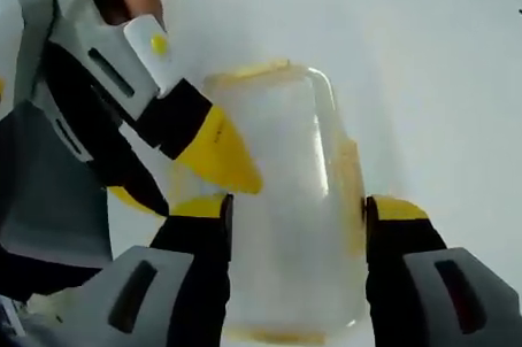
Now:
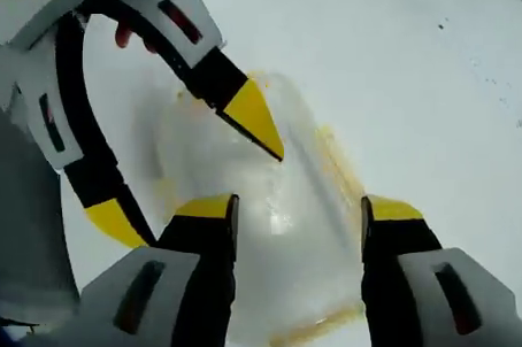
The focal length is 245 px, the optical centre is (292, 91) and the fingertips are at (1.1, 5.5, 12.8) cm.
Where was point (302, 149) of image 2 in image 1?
[324, 153]
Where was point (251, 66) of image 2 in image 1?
[291, 57]
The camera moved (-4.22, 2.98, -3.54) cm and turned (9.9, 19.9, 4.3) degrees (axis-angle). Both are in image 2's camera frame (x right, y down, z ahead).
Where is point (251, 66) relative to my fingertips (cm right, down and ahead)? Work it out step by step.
Match in image 1: (291, 57)
Lens distortion: small
With the camera's turn undone = (291, 57) rotated by (-9.9, -19.9, -4.3) degrees = (201, 103)
Parallax in x = 201 - 251 = -50 px
Pixels from centre = 201 - 292 = -91 px
Depth = (focal length * move right - pixels from centre * move ahead) / parallax = (245 * (-4.22) - (-91) * (-3.54)) / (-50) = (-1033.9 - 322.14) / (-50) = -1356.04 / (-50) = 27.1 cm
Right of the camera: about -4.6 cm
Down from the camera: about -2.9 cm
From the fingertips = (right, down, depth) - fingertips = (-4.6, -2.9, 27.1) - (1.1, 5.5, 12.8) = (-5.7, -8.4, 14.3) cm
Would closing now pinch that exact spot? no
